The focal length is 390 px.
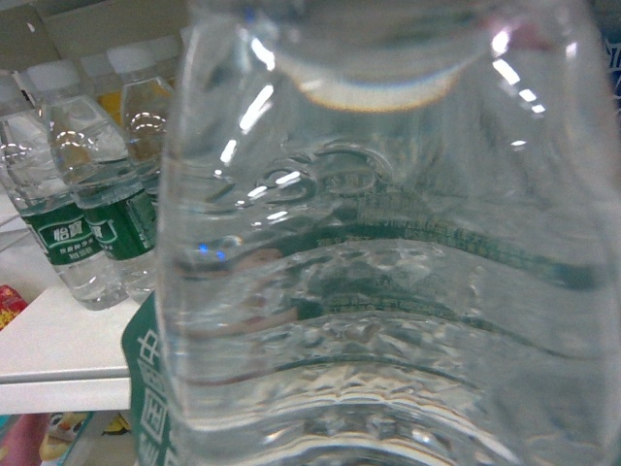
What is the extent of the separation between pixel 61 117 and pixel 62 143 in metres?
0.020

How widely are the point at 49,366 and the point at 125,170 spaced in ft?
0.621

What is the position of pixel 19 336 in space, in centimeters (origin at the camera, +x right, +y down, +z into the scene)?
(-30.8, 9.8, 39.8)

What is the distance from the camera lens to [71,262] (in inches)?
14.63

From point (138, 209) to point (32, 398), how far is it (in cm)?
19.1

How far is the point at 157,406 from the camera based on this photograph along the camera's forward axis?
10.8 centimetres

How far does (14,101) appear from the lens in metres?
0.327

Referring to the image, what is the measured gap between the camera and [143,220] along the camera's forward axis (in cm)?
34.8

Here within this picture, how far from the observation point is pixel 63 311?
0.421 m

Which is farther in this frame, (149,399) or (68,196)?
(68,196)

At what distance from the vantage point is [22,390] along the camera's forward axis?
1.115ft

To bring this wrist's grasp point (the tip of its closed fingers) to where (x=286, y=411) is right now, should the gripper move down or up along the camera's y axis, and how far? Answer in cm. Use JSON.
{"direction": "down", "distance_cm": 2.5}

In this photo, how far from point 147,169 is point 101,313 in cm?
16.9

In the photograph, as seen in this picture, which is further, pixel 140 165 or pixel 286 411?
pixel 140 165

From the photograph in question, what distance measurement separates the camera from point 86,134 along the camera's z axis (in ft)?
1.032

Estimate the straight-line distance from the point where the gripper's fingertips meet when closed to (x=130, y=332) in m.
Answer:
0.072

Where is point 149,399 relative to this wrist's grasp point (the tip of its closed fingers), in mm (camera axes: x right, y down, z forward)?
(-56, 22, 8)

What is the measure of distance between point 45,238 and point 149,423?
33.0 cm

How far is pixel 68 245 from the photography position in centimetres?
36.3

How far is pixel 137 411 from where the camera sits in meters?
0.109

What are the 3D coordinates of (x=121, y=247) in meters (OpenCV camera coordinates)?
(-0.177, 0.005, 0.348)

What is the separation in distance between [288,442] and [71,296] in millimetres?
440

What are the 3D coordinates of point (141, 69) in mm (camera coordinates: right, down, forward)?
(-132, -129, 288)
